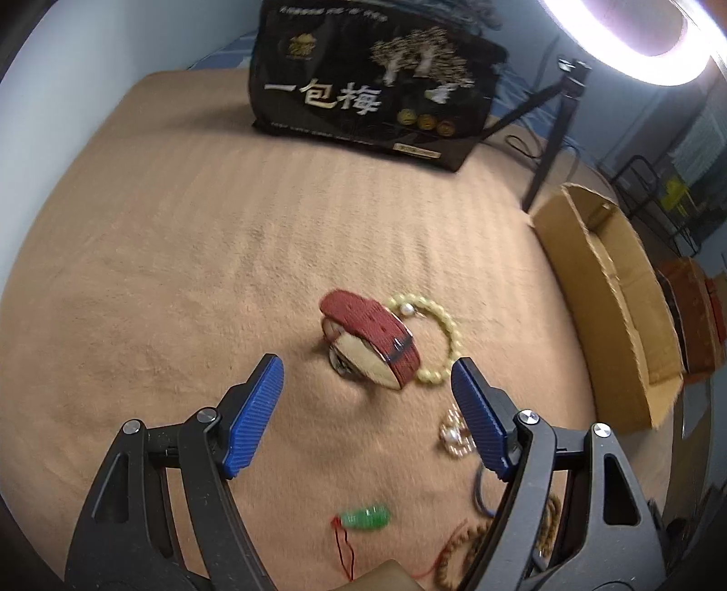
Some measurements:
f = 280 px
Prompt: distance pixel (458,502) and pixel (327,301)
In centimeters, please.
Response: approx. 15.8 centimeters

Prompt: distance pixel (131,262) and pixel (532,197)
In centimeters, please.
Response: approx. 40.9 centimeters

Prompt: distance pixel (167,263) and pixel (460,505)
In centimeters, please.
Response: approx. 26.7 centimeters

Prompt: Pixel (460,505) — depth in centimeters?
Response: approx. 13.7 centimeters

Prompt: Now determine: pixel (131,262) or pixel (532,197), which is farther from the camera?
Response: pixel (532,197)

